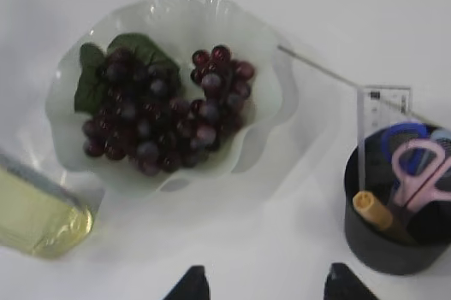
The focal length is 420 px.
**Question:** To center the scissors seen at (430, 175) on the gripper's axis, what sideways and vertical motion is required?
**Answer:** 4.0 inches right; 1.0 inches down

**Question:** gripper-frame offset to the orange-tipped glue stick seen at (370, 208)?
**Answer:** 2.3 inches right; 1.2 inches down; 4.1 inches forward

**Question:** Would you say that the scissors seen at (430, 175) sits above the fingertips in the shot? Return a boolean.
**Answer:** True

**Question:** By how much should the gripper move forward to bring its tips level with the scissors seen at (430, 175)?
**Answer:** 5.2 inches

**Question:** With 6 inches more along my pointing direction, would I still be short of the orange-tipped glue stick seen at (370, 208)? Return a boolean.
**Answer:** False

